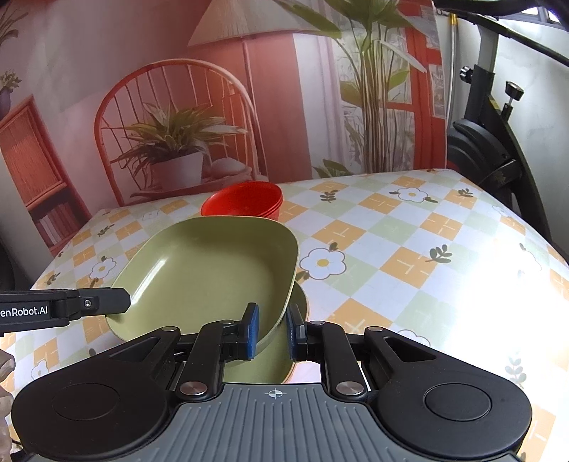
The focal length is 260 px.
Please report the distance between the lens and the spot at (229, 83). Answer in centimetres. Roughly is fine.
51 centimetres.
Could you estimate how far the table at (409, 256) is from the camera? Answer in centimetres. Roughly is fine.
31 centimetres.
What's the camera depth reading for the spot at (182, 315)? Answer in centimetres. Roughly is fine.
19 centimetres.
